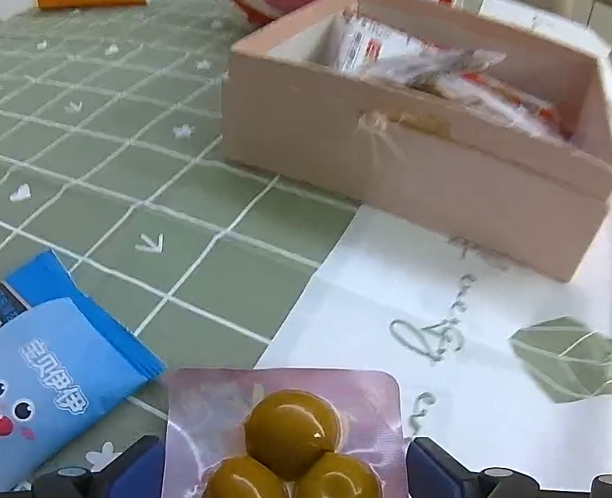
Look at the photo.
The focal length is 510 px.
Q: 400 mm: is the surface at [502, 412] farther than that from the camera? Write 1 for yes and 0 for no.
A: 0
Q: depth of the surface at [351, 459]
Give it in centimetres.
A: about 12.4 cm
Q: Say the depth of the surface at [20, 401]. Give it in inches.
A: about 6.1 in
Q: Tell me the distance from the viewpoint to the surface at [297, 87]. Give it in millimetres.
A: about 245 mm
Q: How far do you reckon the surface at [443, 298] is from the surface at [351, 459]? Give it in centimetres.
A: about 11.7 cm
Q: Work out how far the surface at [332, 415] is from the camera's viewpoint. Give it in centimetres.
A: about 13.3 cm
